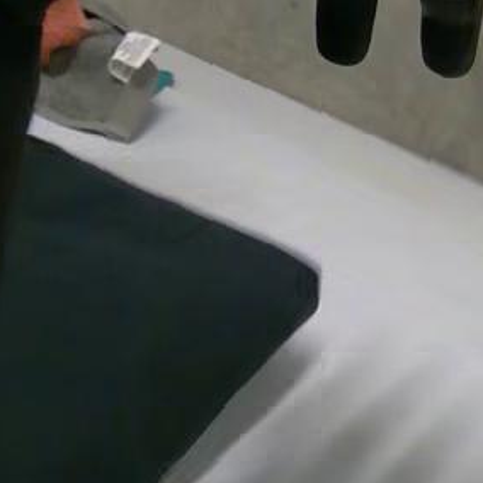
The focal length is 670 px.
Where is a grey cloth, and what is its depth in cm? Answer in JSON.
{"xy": [80, 96], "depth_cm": 47.9}
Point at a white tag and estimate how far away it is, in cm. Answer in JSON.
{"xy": [138, 48], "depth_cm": 49.3}
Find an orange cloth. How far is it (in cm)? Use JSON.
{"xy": [67, 26], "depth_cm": 50.2}
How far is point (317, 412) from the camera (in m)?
0.27
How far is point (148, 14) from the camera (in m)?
0.86
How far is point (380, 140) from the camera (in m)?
0.73
